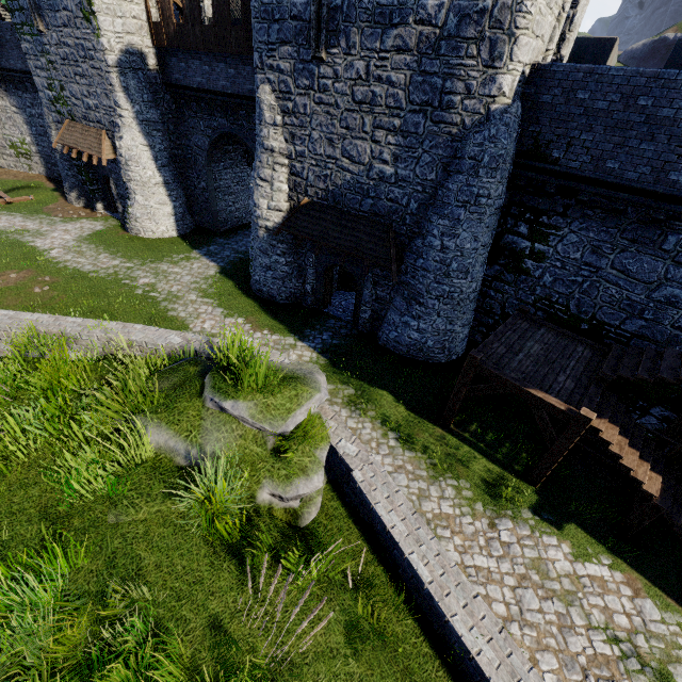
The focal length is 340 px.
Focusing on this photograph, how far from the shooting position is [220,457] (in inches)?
175

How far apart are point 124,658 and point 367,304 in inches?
536

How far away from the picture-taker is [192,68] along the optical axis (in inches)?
723

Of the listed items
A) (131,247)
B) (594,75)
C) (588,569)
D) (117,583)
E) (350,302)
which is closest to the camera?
(117,583)

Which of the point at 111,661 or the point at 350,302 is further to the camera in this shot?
the point at 350,302

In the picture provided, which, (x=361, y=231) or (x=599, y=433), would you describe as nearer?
(x=599, y=433)

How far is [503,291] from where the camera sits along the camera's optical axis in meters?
13.9

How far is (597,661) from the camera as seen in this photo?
23.4 ft

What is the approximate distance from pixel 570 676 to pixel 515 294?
36.8 feet

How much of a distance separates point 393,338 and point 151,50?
20.9m

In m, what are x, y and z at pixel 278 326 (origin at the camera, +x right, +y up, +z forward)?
(-2.96, 0.68, 16.20)

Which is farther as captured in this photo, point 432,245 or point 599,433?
point 432,245

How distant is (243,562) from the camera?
13.6 ft

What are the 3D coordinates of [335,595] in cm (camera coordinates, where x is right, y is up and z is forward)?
(-7, -305, 410)

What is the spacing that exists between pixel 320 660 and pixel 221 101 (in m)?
23.1

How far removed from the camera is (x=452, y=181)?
441 inches

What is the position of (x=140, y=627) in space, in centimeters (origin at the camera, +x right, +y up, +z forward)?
(-200, -285, 340)

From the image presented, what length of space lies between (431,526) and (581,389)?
556cm

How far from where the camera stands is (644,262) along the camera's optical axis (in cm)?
1057

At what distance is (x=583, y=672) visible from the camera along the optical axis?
6.97m

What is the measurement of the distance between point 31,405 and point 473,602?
7154 mm

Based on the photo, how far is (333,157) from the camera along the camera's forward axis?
13.3 m

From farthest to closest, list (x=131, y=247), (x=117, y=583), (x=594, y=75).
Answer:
(x=131, y=247), (x=594, y=75), (x=117, y=583)
